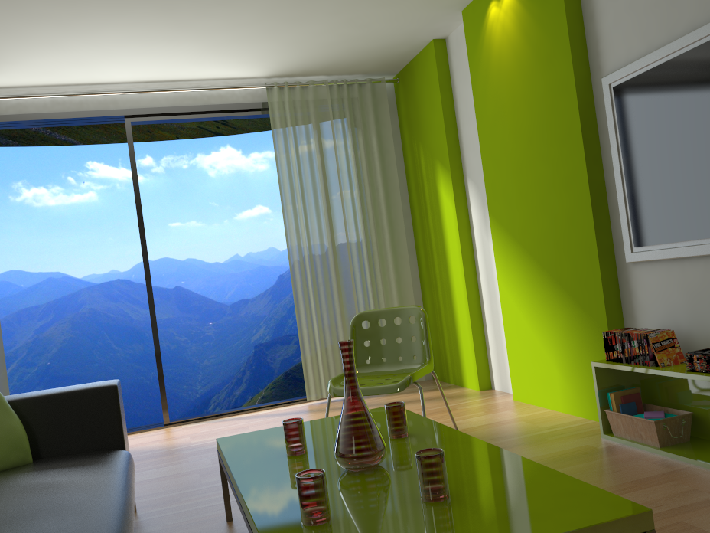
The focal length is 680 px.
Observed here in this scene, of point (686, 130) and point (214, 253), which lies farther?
point (214, 253)

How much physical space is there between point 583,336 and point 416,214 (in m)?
2.35

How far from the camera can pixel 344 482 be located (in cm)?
198

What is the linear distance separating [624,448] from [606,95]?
172cm

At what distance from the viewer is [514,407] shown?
4312 mm

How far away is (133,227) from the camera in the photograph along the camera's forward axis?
1116 cm

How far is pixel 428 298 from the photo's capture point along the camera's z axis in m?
5.75

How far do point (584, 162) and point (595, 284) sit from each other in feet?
2.08

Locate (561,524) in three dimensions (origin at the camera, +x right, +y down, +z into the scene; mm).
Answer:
(446, 557, 1456)

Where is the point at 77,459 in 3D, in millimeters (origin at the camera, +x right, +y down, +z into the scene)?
(-1105, 770, 2699)

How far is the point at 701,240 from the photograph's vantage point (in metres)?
2.92

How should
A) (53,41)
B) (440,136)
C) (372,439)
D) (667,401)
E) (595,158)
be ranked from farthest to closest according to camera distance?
(440,136)
(53,41)
(595,158)
(667,401)
(372,439)

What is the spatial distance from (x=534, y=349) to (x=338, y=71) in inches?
110

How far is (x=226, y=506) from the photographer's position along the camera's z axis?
2821 mm

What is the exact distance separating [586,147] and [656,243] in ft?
2.10

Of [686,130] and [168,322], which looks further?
[168,322]

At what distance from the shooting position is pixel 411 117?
564 cm

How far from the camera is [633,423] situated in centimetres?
311

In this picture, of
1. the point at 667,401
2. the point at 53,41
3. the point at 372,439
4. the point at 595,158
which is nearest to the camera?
the point at 372,439

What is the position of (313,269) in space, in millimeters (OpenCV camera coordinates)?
(-338, 22, 5506)

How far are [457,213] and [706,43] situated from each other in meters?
2.42

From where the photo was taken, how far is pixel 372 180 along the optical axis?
569 cm

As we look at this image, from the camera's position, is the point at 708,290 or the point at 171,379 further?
the point at 171,379
